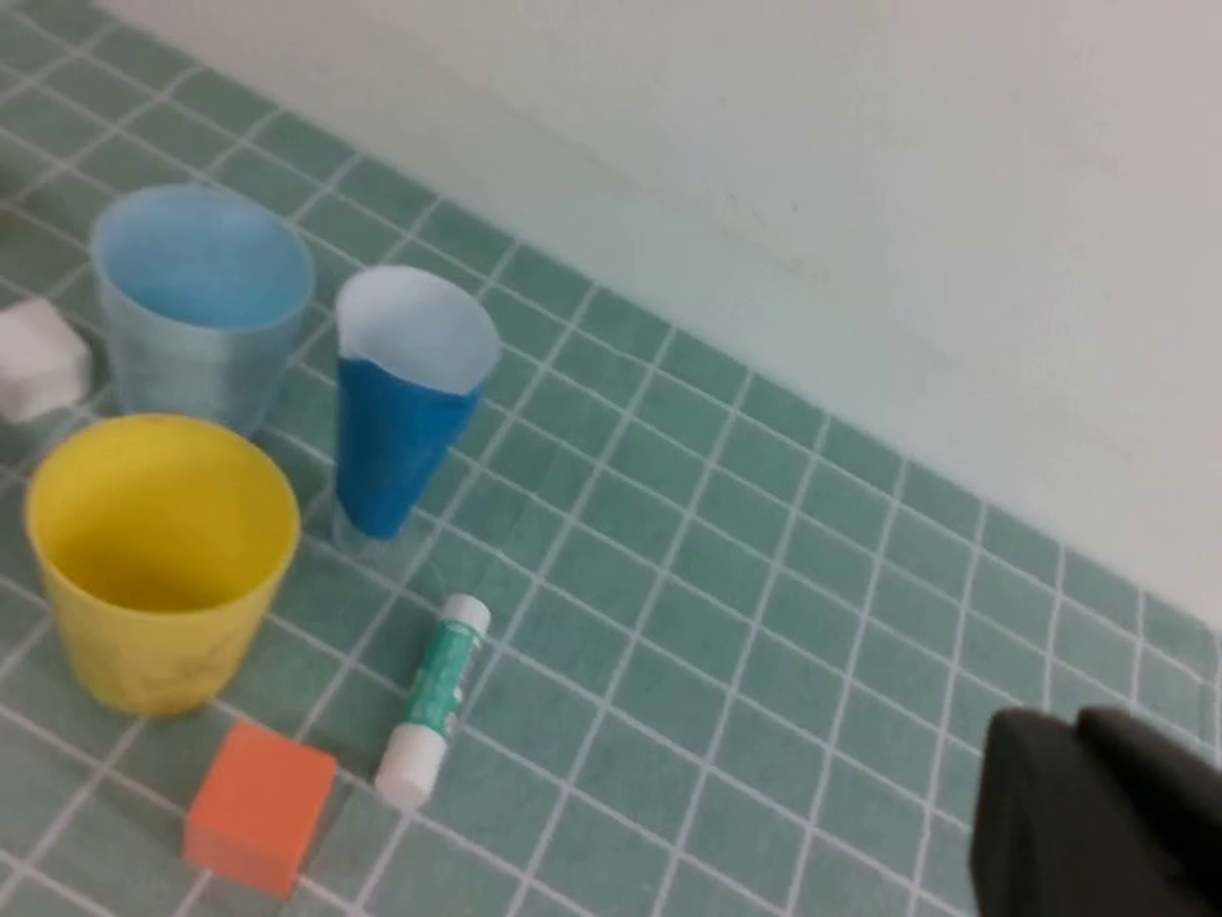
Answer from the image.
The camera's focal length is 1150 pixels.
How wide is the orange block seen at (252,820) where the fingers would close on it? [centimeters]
3.7 cm
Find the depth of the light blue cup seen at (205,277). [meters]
0.477 m
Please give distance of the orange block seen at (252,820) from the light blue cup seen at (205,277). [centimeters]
22.9 cm
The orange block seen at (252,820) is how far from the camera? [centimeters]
35.7 cm
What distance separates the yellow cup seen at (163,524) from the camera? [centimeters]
42.0 cm
